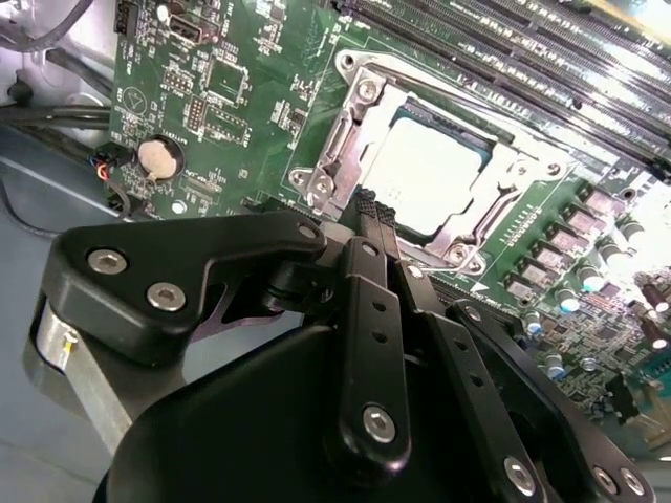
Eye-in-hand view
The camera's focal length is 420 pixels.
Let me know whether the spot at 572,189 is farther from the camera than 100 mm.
Yes
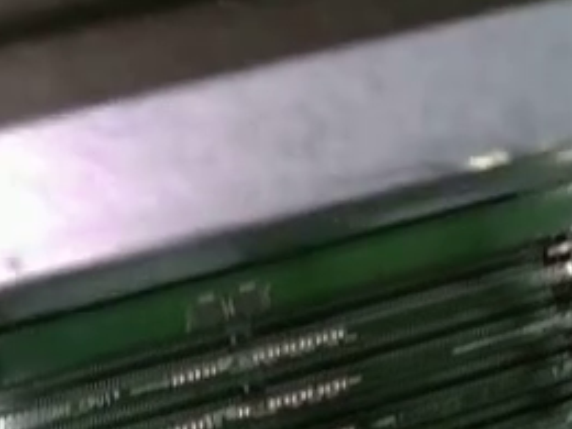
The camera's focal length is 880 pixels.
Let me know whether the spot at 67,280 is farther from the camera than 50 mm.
No
